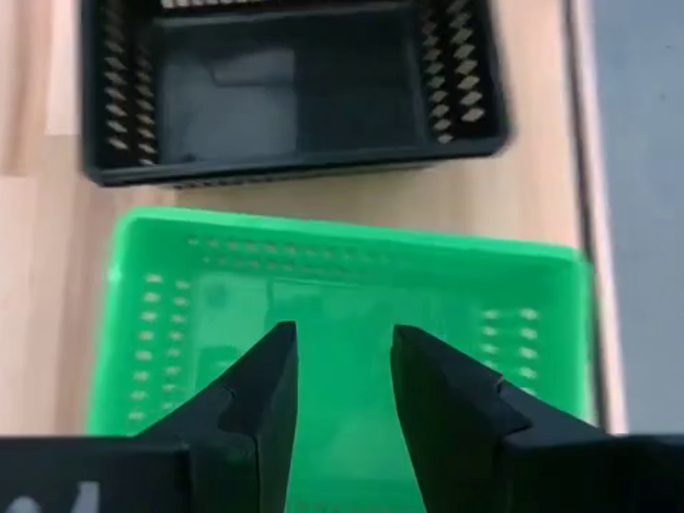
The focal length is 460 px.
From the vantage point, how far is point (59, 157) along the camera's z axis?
0.266 meters

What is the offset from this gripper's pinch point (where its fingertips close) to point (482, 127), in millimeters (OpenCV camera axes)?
(54, -71, 80)

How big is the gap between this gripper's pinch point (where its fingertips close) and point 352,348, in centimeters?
12.3

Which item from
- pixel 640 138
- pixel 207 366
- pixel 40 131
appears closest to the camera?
pixel 207 366

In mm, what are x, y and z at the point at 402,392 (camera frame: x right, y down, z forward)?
(13, 29, 98)

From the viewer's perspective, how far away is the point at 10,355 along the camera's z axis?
0.246 meters

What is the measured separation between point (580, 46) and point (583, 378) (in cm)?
21.0

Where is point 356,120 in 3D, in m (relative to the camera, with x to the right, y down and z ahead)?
(0.007, -0.069, 0.237)

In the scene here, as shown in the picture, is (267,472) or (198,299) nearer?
(267,472)

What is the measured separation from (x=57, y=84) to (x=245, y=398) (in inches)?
11.48

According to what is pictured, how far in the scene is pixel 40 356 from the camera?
0.811 ft

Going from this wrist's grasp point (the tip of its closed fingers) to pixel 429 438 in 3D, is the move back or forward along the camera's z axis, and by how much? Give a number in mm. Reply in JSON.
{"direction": "back", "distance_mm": 25}

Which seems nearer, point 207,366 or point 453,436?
point 453,436

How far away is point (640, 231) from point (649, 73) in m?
0.413

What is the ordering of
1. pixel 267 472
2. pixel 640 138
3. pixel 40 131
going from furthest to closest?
pixel 640 138
pixel 40 131
pixel 267 472

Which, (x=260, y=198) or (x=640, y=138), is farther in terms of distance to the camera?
(x=640, y=138)

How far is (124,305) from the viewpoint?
158mm

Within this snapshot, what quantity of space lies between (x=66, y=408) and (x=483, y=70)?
0.879 feet

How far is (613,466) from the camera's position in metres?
0.044

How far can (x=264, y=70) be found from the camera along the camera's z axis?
0.236 m

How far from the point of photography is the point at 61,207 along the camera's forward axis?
0.858 ft

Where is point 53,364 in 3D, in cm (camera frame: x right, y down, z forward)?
(-16.3, 6.1, 24.7)

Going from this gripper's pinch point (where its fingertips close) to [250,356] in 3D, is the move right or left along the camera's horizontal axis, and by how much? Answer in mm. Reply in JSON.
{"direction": "left", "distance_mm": 19}

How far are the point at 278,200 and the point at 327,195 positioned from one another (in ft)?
0.088

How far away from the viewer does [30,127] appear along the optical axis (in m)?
0.268

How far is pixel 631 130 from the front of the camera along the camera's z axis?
1183 millimetres

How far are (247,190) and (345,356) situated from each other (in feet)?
0.344
